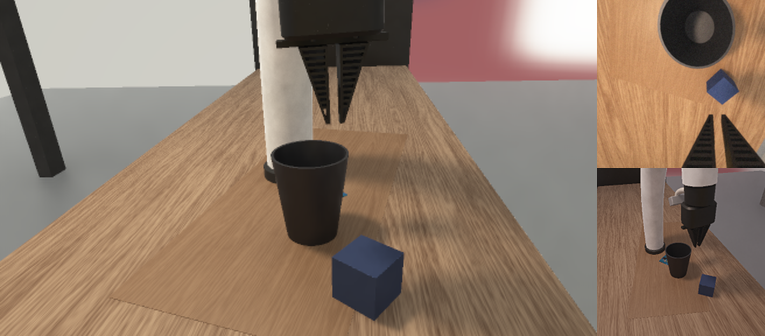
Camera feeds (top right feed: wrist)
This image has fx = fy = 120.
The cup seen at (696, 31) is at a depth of 227 mm.
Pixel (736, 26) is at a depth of 211 mm.
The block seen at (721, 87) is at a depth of 225 mm.
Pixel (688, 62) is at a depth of 162 mm.
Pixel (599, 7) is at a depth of 248 mm.
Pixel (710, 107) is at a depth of 313 mm.
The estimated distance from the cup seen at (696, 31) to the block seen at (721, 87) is 119 mm.
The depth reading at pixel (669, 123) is 365 mm.
